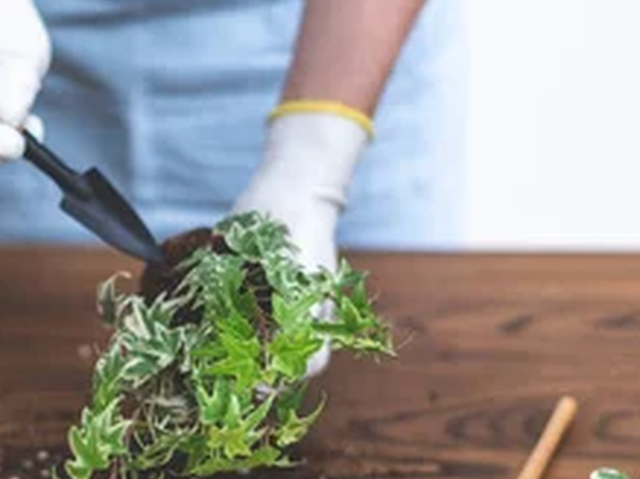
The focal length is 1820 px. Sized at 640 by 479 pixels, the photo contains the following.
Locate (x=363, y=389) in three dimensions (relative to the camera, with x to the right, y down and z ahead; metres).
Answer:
(0.04, 0.12, 1.48)

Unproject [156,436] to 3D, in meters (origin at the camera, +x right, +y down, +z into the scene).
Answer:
(-0.10, 0.13, 1.16)

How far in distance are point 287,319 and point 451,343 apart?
0.42 meters

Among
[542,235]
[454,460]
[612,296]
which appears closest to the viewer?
[454,460]

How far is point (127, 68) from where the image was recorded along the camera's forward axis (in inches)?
74.4

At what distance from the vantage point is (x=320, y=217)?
1.58m

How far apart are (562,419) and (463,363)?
0.13 metres

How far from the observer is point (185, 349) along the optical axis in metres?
1.16

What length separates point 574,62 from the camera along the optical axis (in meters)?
3.71

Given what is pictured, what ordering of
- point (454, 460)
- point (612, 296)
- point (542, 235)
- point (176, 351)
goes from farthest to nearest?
1. point (542, 235)
2. point (612, 296)
3. point (454, 460)
4. point (176, 351)

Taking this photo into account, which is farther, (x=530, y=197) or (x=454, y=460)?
(x=530, y=197)

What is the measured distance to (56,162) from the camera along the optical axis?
1.47 m

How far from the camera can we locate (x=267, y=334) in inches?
47.3

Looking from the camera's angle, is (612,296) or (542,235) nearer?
(612,296)

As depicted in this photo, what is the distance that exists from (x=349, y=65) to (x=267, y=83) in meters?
0.29

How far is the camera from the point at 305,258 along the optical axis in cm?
154

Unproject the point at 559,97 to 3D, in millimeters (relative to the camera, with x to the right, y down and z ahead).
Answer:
(469, -278, 3693)

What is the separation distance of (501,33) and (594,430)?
7.68ft

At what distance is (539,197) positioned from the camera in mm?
3657

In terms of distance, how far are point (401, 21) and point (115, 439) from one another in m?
0.68

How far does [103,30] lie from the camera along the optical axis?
6.21ft

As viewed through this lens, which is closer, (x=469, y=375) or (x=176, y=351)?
(x=176, y=351)

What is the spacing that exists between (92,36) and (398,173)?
0.36 metres
